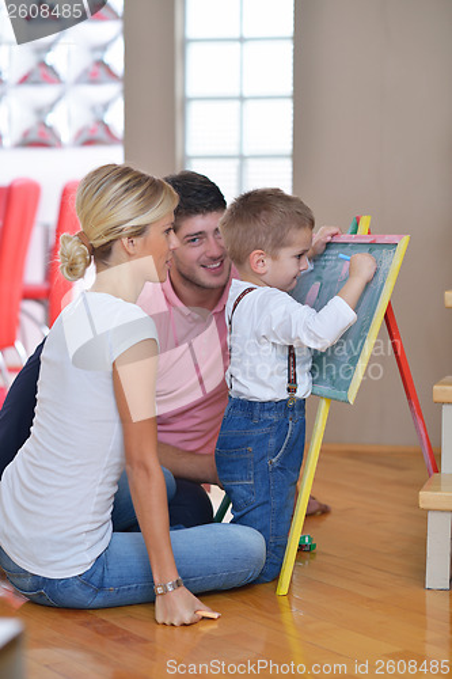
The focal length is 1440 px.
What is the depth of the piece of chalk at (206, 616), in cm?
286.4
